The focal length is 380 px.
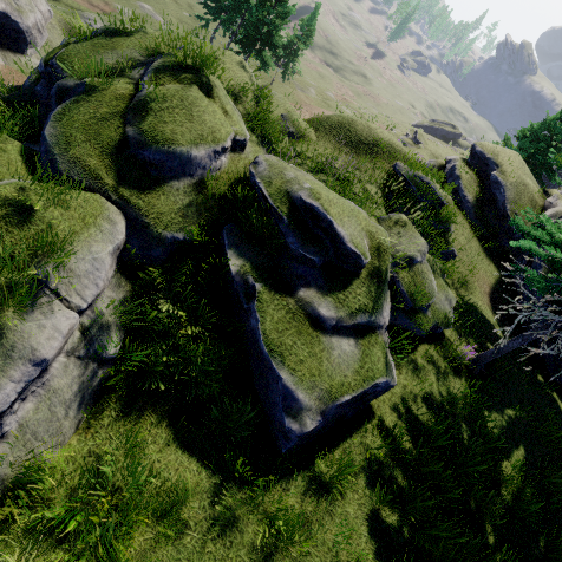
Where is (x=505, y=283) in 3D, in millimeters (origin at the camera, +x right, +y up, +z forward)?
(10492, -80, 17165)

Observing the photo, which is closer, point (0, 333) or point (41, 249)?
point (0, 333)

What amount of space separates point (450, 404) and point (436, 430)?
1392mm

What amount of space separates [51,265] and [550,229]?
36.2 ft

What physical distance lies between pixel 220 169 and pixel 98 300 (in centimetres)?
411

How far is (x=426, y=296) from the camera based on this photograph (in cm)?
1105

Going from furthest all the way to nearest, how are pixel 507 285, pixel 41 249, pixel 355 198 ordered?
pixel 507 285 → pixel 355 198 → pixel 41 249

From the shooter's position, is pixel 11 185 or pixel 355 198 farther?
pixel 355 198

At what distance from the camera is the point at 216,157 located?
8.70 m

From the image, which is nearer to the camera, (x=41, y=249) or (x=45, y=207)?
(x=41, y=249)

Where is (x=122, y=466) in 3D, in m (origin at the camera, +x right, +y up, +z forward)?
(-2.51, -2.93, 6.44)

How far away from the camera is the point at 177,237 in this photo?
8042mm

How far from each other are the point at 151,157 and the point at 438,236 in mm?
11154

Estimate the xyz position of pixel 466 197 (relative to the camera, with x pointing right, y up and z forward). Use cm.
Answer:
(989, 446, 1927)

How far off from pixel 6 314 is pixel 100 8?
55.1 metres

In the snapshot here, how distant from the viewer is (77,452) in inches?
250

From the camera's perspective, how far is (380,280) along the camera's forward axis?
8.72 m

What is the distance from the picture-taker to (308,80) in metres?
58.5

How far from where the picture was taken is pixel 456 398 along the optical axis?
9.59m

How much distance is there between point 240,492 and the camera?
6747mm

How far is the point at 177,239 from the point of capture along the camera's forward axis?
317 inches

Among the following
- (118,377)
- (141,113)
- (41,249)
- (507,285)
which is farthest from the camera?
(507,285)

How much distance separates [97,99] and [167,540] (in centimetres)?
830
